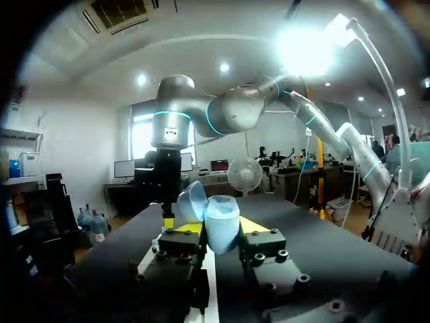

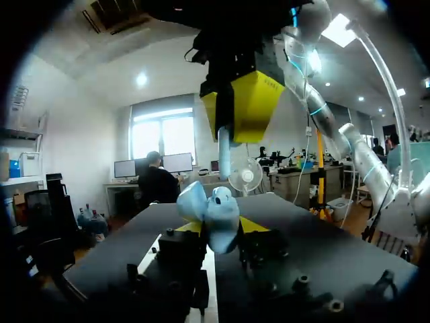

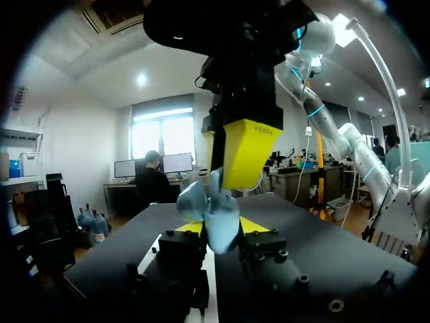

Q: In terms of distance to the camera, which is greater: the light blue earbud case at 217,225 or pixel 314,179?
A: pixel 314,179
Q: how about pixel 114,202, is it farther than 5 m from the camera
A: no
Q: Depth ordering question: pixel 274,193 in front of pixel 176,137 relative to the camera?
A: yes
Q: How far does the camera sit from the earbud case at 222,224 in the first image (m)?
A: 0.09
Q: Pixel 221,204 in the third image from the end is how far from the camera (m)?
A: 0.11
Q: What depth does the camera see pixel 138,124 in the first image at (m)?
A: 2.83
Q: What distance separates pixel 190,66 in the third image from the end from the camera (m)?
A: 1.92
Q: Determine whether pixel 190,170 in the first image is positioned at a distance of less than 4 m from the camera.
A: yes
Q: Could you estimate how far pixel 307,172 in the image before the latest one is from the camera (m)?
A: 1.57
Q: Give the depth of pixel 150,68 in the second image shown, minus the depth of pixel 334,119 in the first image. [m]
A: -1.10
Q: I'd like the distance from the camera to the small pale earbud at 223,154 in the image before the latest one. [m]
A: 0.08
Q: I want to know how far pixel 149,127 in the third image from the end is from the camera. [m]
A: 2.85
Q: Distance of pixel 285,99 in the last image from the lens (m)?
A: 2.82
